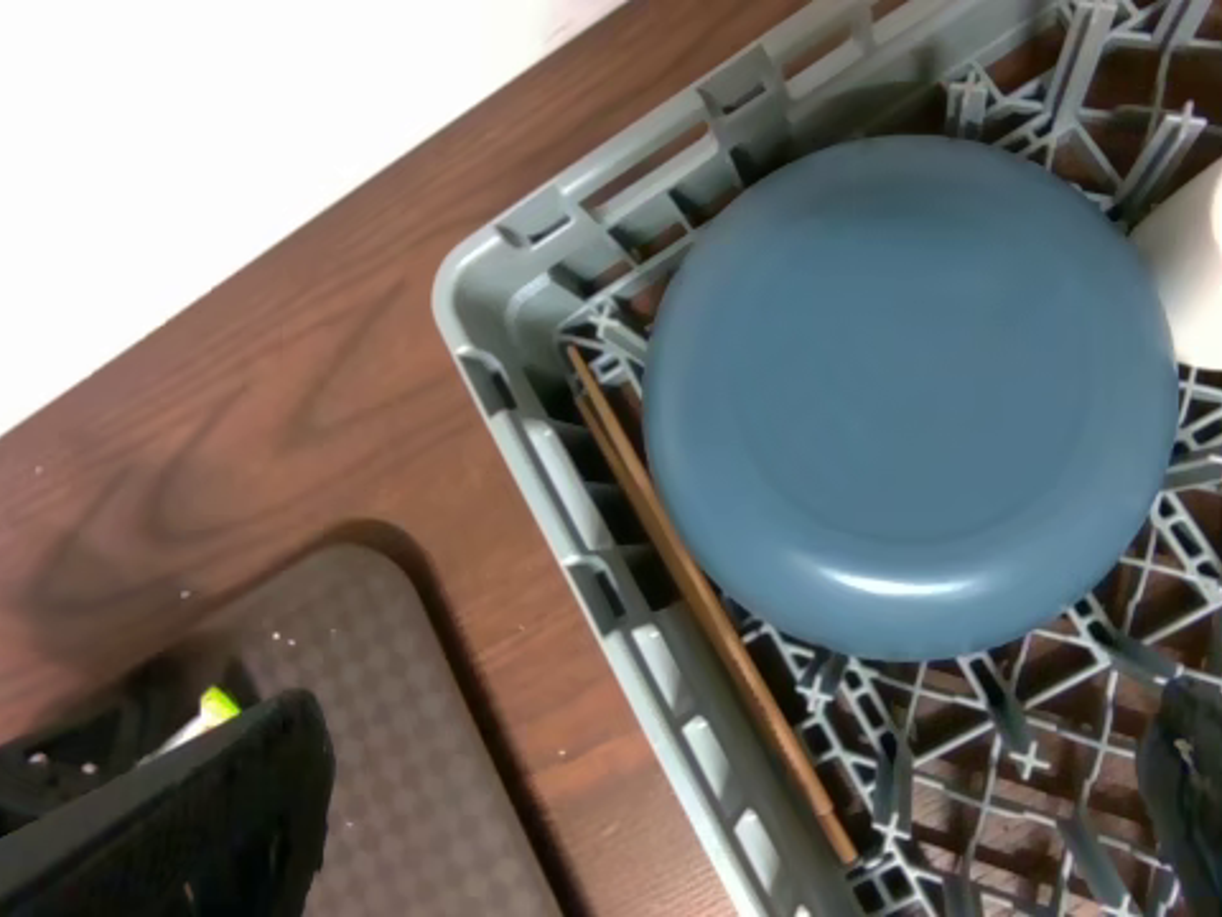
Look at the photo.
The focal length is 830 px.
Viewed in portrait after an anticlockwise quarter-turn, does the light-blue bowl at (915, 373) lie toward the bottom or top?
(A) top
(B) bottom
A
Assuming grippers parked at each side edge of the image and the closer one picks things up, will the left gripper pick up the light-blue bowl at (915, 373)?
(A) no
(B) yes
A
